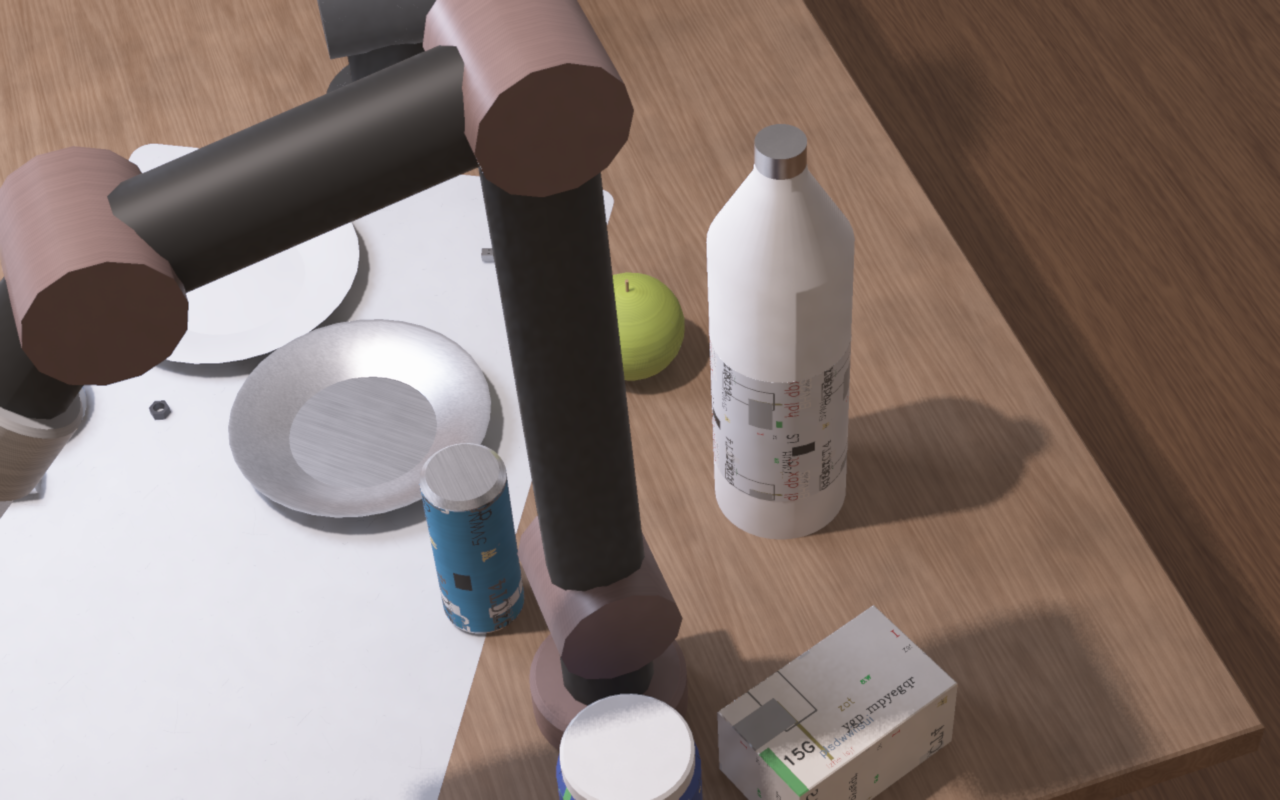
Prompt: How wide is the can seen at 473,537, for grasping purposes? [centimetres] Roughly is fine.
Response: 5 cm

Prompt: Could a parallel gripper set to 9 cm close around the plate seen at 355,416? Reply YES or NO.
Response: NO

Prompt: Along the viewing direction, how far away is the nut? [centimetres] Roughly is fine.
Response: 155 cm

Prompt: For the box and the plate seen at 355,416, which is farther from the camera?
Response: the plate

Prompt: How far back from the lens is the can seen at 473,537? [centimetres] Roughly is fine.
Response: 133 cm

